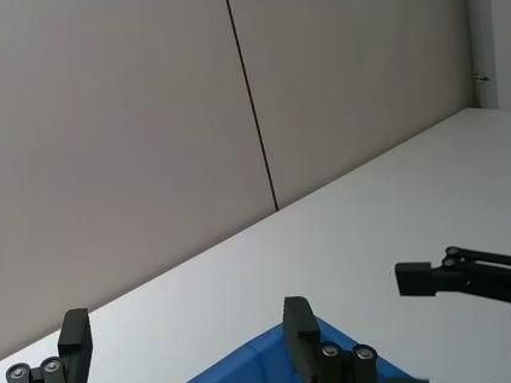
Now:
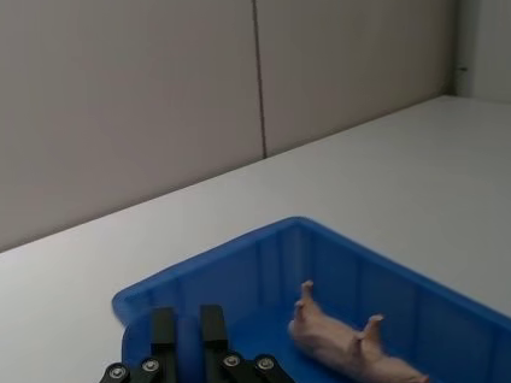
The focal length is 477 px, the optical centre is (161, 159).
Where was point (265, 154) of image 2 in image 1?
[277, 206]
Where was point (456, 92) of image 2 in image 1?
[479, 103]
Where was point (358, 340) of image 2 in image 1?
out of view
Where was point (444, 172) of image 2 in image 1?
[475, 209]
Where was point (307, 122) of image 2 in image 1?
[318, 163]
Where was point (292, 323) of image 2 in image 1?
out of view
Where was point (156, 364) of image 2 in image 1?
on the gripper
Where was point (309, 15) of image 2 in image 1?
[302, 53]
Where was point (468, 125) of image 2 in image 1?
[497, 144]
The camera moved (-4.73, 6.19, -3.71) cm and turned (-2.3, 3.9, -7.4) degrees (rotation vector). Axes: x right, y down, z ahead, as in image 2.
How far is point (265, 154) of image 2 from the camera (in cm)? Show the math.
In image 1: (277, 206)
Lens distortion: small
Corrected for the turn = (277, 206) rotated by (2.3, -3.9, 7.4) degrees = (237, 198)
Parallax in y = 198 − 154 = 44 px
Pixels from centre = 198 − 159 = 39 px
Depth = (focal length × move down − pixels from centre × move ahead) ÷ parallax = (477 × 6.19 − 39 × (-3.71)) ÷ 44 = (2952.63 − (-144.69)) ÷ 44 = 3097.32 ÷ 44 = 70.4 cm
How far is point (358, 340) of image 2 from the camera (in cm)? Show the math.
In image 1: out of view, so can't triangulate
Depth by eye ≈ 29.6 cm
